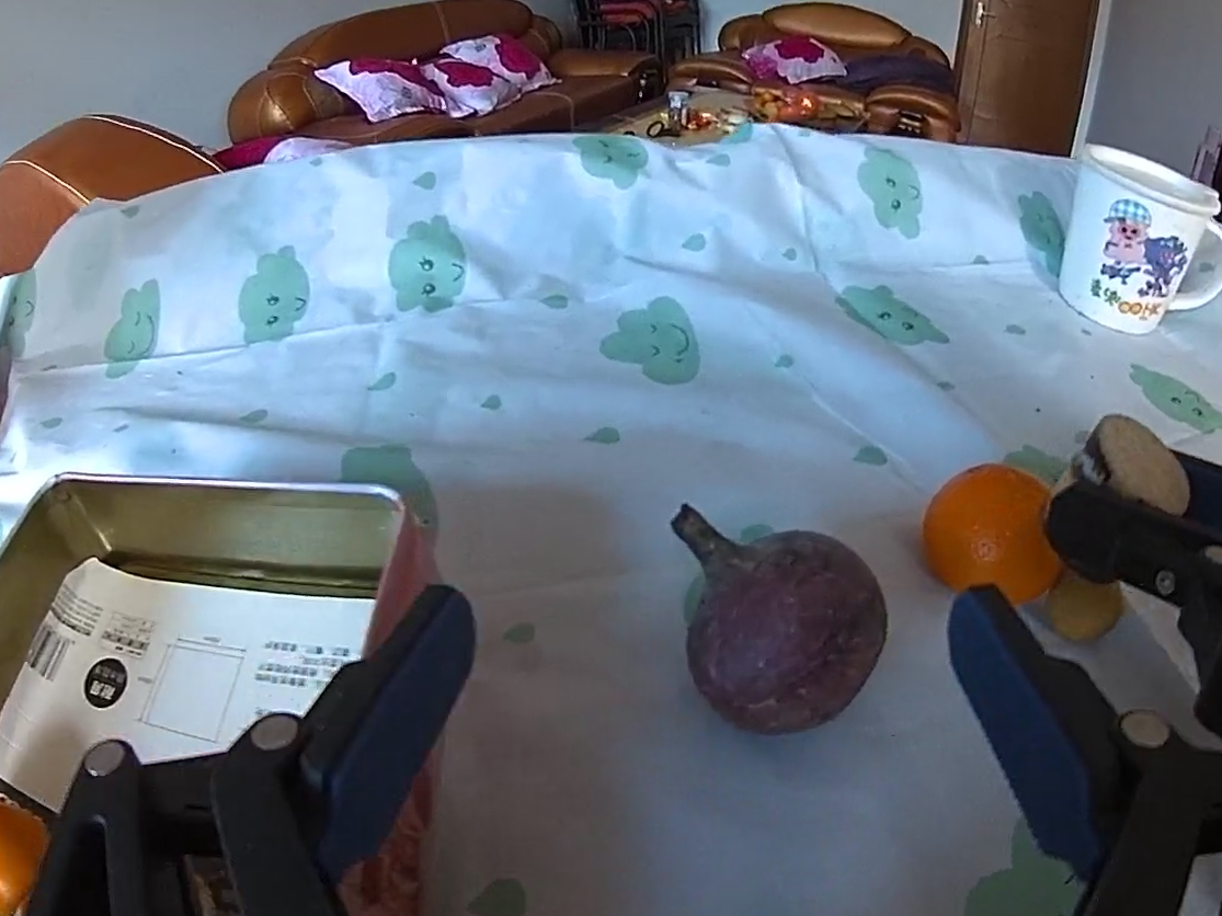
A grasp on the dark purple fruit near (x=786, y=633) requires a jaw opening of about 44 mm.
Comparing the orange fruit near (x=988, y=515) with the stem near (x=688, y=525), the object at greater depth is the orange fruit.
